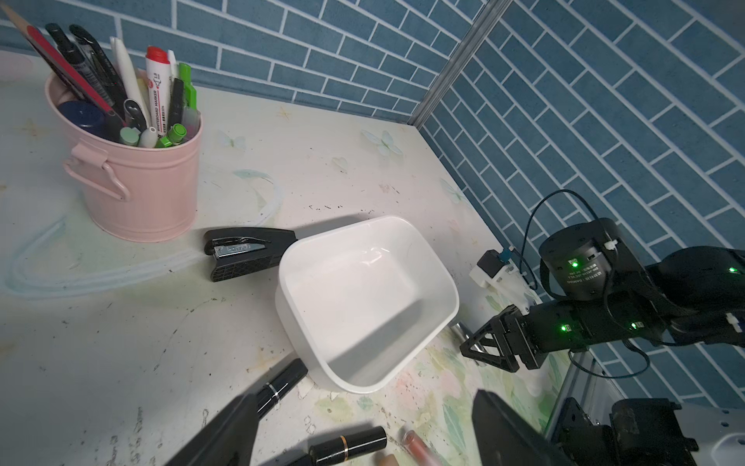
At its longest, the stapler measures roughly 9 centimeters.
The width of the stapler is 5 centimeters.
